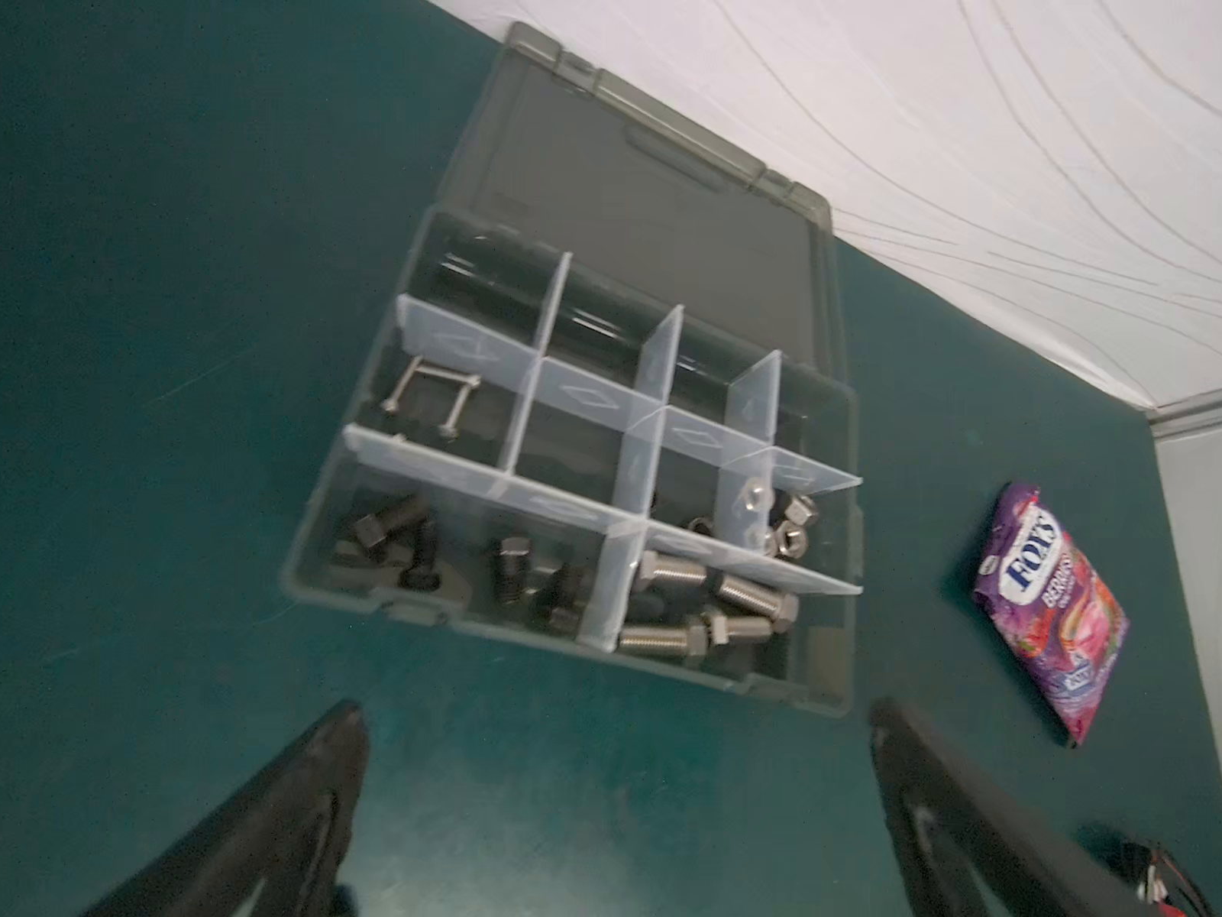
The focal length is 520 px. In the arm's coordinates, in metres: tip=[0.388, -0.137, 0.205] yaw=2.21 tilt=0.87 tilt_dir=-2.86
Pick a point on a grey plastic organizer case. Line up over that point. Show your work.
Grey plastic organizer case: at (643, 403)
Where the gripper would land: (467, 672)
Error right in the image ≈ 0.076 m
Error up in the image ≈ 0.129 m
Image right, in the arm's axes = (cos(yaw), sin(yaw)) = (cos(2.21), sin(2.21)) = (-0.597, 0.803)
Image up, in the arm's axes = (-sin(yaw), cos(yaw)) = (-0.803, -0.597)
Move = error right × image right + error up × image up = 0.076 × (-0.597, 0.803) + 0.129 × (-0.803, -0.597) = (-0.149, -0.016) m
New position = tip + move = (0.388, -0.137) + (-0.149, -0.016) = (0.239, -0.153) m
Distance to move = √((-0.149)² + (-0.016)²) = 0.150 m
Lined up before moving (within 0.02 m)? 0.150 ≥ 0.02, so no
